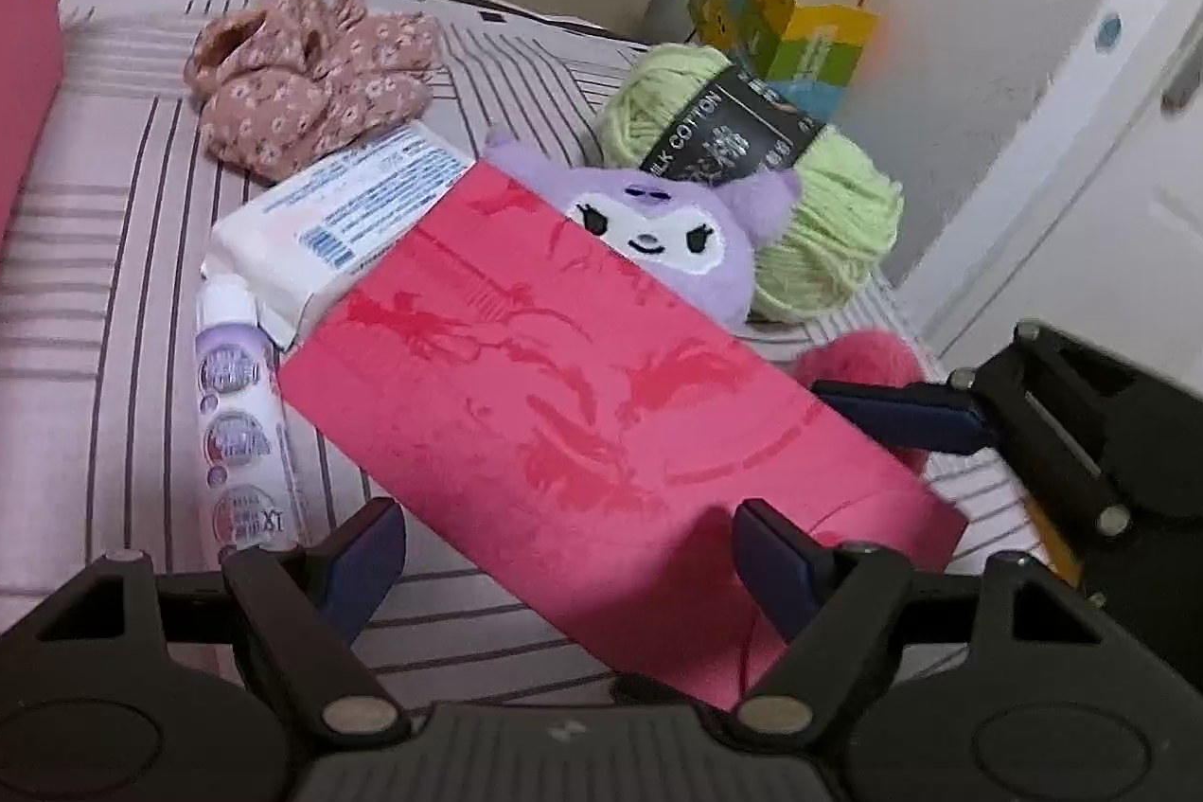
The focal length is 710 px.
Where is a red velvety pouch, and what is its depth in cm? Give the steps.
Location: (582, 425)
Opposite edges: (514, 595), (719, 326)
Size in the image = √((719 - 514)² + (595 - 326)²) = 338 px
Real size ≈ 8.9 cm
Depth = focal length · real size / size in the image = 710 · 8.9 / 338 = 18.7 cm
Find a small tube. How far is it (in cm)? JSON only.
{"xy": [236, 416], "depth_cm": 15.4}
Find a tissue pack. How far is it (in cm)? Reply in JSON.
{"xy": [337, 217], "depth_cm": 19.9}
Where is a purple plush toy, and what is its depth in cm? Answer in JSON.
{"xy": [677, 226], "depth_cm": 21.3}
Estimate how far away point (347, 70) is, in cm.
23.0
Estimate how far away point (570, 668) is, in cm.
15.9
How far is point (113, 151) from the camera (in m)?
0.211
